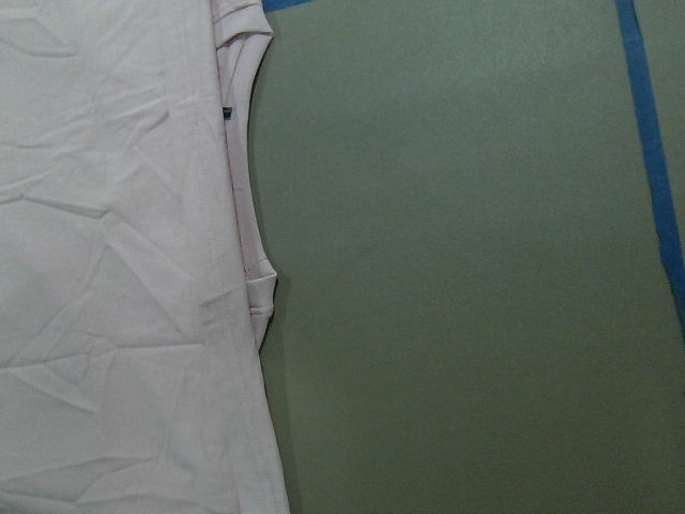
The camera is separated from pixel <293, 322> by 293 mm.
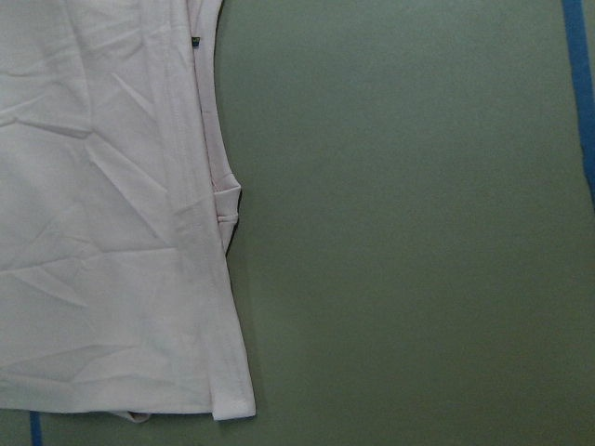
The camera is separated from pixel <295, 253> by 281 mm.
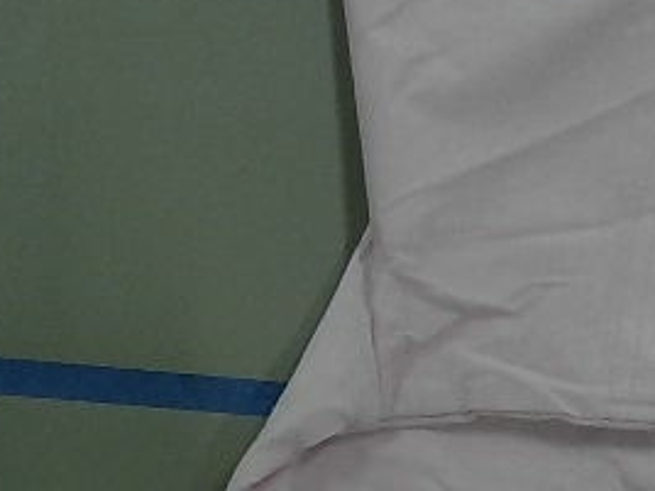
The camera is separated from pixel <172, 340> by 313 mm.
